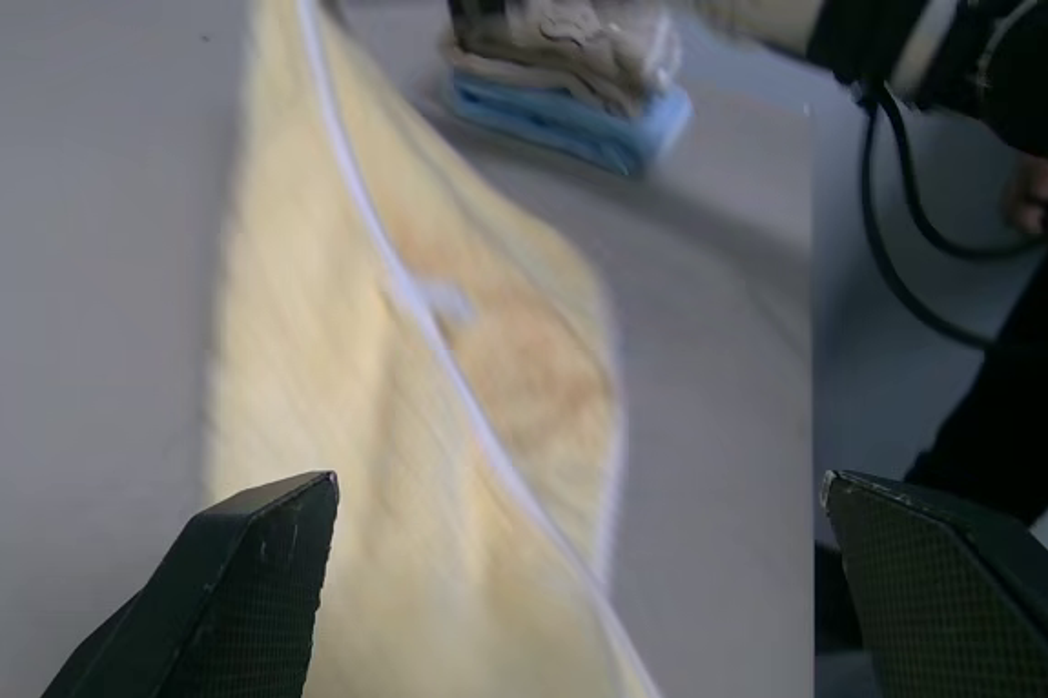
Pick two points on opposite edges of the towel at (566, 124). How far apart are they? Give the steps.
Actual size: about 15.2 cm
Edges: (461, 117), (678, 133)
Size in pixels = sqrt((678 - 461)^2 + (133 - 117)^2) = 218 px
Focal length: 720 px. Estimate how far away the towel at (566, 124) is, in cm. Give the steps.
Distance from the camera = focal length * actual size / size in pixels = 720 * 15.2 / 218 = 50.2 cm
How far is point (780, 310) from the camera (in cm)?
40.4
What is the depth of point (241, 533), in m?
0.07
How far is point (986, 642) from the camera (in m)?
0.07
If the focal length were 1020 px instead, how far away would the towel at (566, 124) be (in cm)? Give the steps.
Distance from the camera = focal length * actual size / size in pixels = 1020 * 15.2 / 218 = 71.1 cm
